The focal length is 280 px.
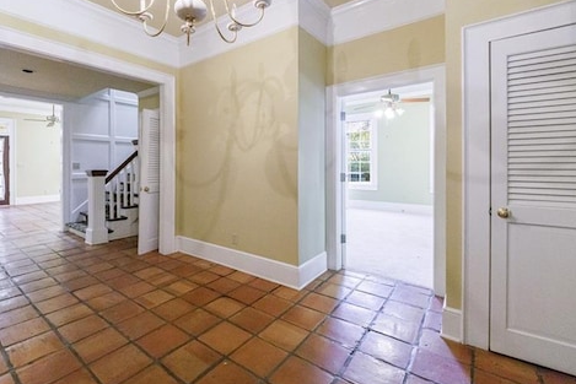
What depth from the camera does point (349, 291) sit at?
9.48 feet

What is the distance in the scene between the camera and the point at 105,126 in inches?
209

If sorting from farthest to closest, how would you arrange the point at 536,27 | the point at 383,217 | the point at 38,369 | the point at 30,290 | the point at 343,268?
1. the point at 383,217
2. the point at 343,268
3. the point at 30,290
4. the point at 536,27
5. the point at 38,369

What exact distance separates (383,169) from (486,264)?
19.9ft

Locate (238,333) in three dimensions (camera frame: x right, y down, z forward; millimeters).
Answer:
(-384, 999, 2077)

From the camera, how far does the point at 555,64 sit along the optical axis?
1.81 metres

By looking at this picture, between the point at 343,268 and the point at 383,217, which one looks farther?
the point at 383,217

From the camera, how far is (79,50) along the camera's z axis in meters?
2.42

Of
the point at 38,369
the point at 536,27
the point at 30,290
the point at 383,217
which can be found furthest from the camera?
the point at 383,217

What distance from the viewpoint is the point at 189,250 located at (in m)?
3.61

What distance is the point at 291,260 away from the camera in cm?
287

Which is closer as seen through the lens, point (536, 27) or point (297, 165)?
point (536, 27)

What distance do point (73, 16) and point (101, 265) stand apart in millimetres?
2756

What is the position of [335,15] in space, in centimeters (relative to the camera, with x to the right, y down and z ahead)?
(49, -197, 302)

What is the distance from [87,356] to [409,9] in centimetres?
382

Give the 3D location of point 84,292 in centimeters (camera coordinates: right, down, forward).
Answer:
(-194, 94, 245)

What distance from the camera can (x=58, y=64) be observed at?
3.05m

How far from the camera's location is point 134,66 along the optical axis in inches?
115

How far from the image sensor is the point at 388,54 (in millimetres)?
2847

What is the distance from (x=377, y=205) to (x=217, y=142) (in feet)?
19.1

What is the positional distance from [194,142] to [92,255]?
79.6 inches

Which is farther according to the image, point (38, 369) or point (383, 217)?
point (383, 217)

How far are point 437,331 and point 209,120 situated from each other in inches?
115
